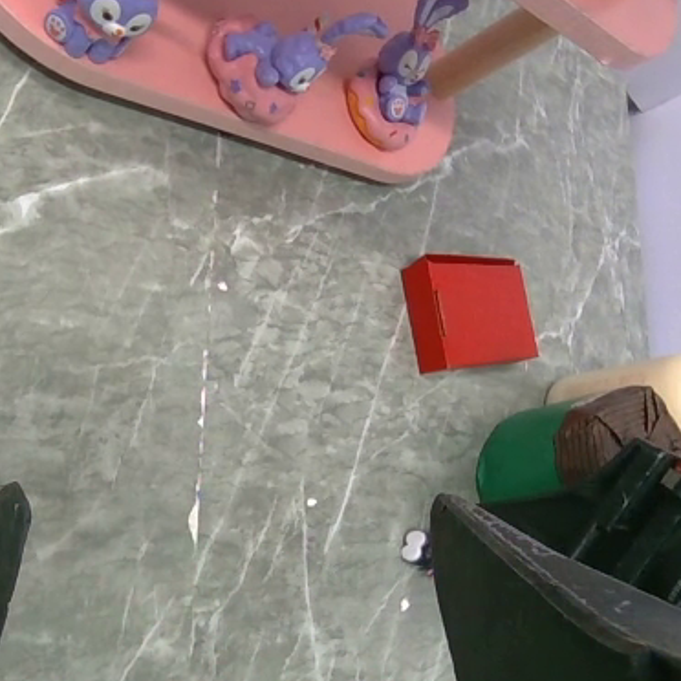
State whether the red box @ [465, 301] appears left or right of the gripper. Answer in a sentence.
I'm going with right.

how far sideways is the toy @ [103, 11] from the tool tip
Give it in cm. Tell me briefly.
6.6cm left, roughly.

Which way must you shift to be aligned with the green cylinder @ [518, 456]: left or right? Answer in a sentence.
Pretty sure it's right.

